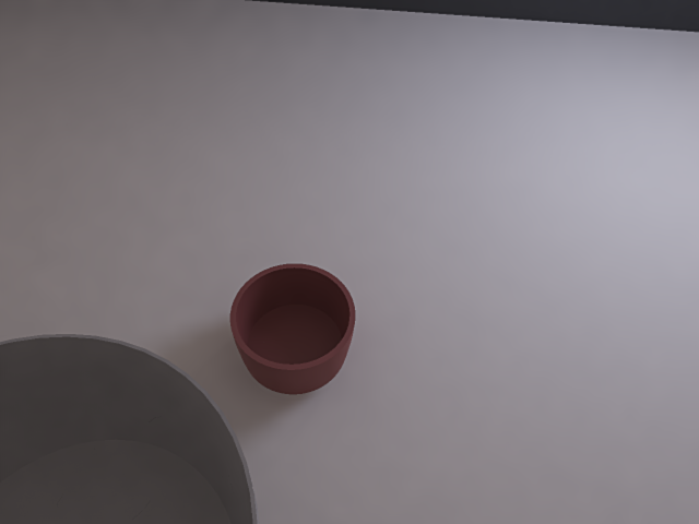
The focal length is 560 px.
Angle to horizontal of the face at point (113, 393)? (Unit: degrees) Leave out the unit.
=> 80
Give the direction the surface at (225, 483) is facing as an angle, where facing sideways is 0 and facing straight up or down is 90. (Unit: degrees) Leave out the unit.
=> 16
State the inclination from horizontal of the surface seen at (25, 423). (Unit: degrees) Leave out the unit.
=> 77
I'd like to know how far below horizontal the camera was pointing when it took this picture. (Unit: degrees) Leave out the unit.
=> 53
